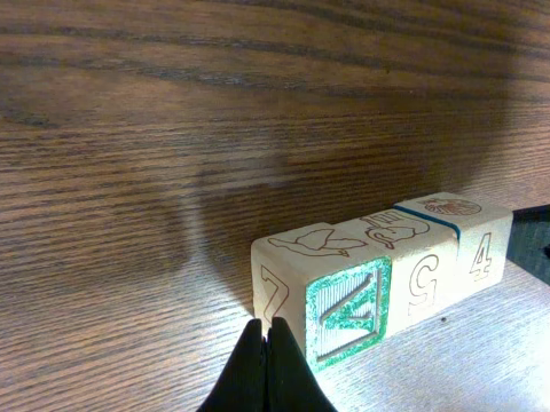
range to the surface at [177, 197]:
10.3 centimetres
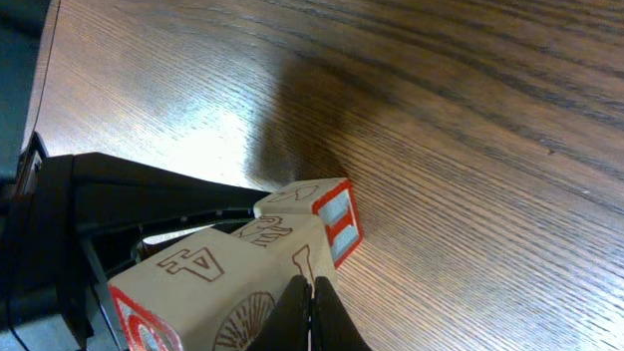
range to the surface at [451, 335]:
13.5 centimetres
